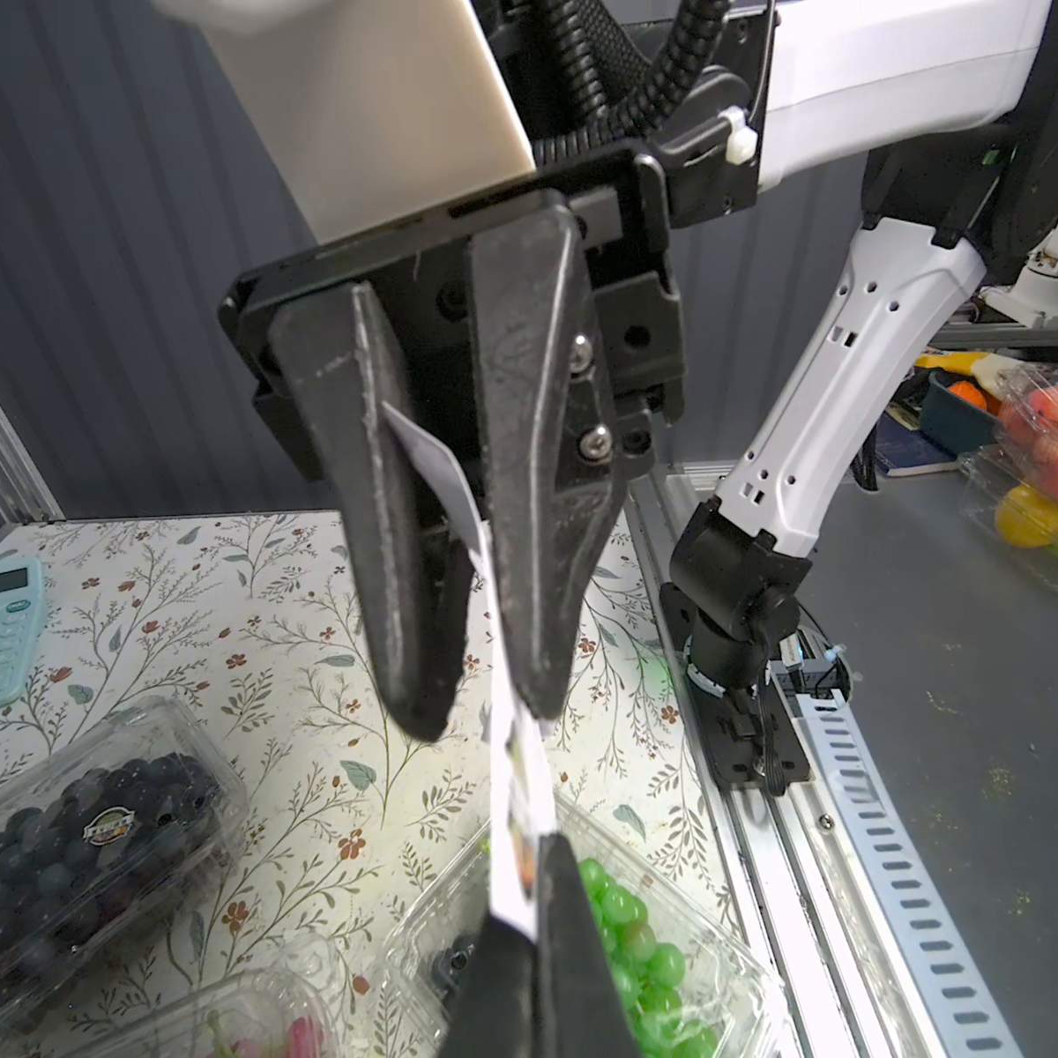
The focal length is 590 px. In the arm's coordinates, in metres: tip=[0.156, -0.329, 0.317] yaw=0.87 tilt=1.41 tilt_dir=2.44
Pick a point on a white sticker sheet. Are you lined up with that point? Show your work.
White sticker sheet: pixel (525, 826)
Where the gripper would land if it went straight down: below the picture
Gap right in the picture ≈ 0.000 m
Gap up in the picture ≈ -0.005 m, ignoring height (the point only appears above the landing spot because of the viewpoint)
Picture right, in the arm's axes = (cos(yaw), sin(yaw)) = (cos(0.87), sin(0.87)) = (0.645, 0.764)
Picture up, in the arm's axes = (-sin(yaw), cos(yaw)) = (-0.764, 0.645)
Move = gap right * picture right + gap up * picture up = 0.000 * (0.645, 0.764) + (-0.005) * (-0.764, 0.645) = (0.004, -0.003) m
New position = tip + move = (0.156, -0.329) + (0.004, -0.003) = (0.160, -0.332) m
Distance to move = sqrt(0.004^2 + (-0.003)^2) = 0.005 m
Lined up (within 0.02 m)? 0.005 < 0.02, so yes
